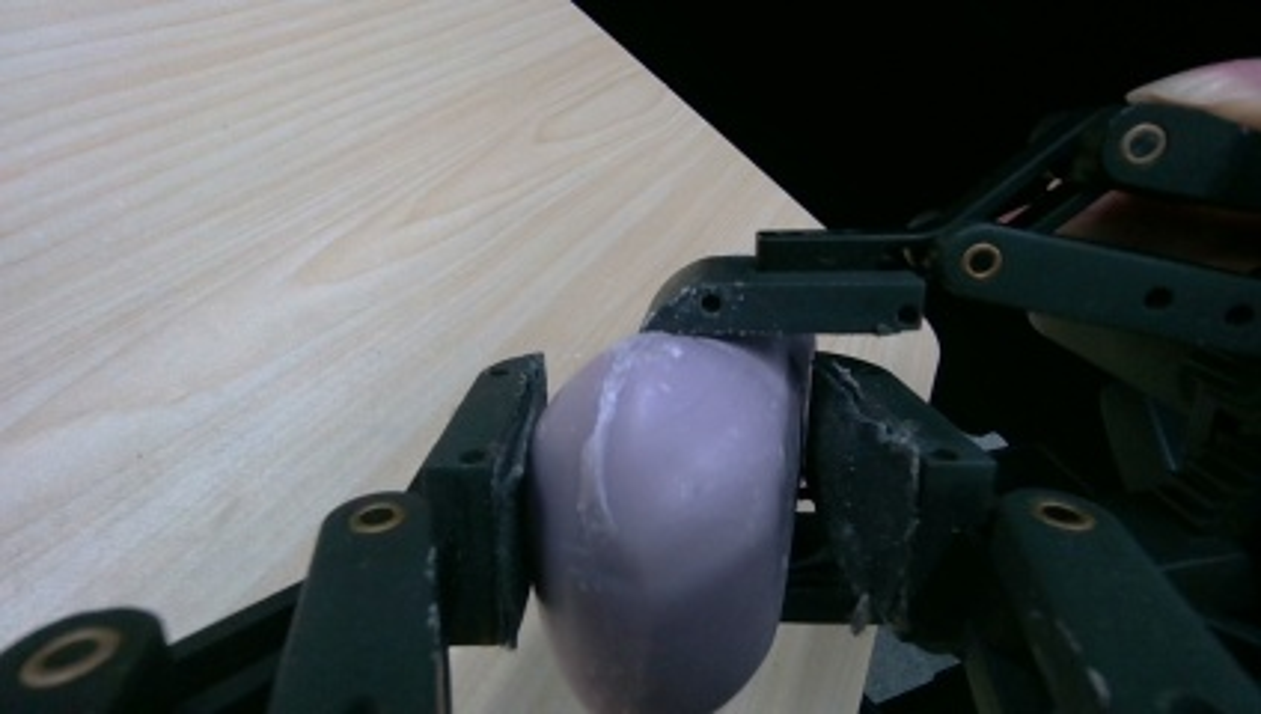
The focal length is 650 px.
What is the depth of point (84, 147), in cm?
20.9
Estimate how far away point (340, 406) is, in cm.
20.7
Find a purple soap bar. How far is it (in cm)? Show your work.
Pixel: (667, 438)
Edges: (534, 511), (789, 530)
Apparent size = sqrt((789 - 534)^2 + (530 - 511)^2) = 256 px
Actual size: about 3.2 cm
Distance = focal length * actual size / apparent size = 650 * 3.2 / 256 = 8.1 cm
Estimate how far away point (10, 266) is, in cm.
18.2
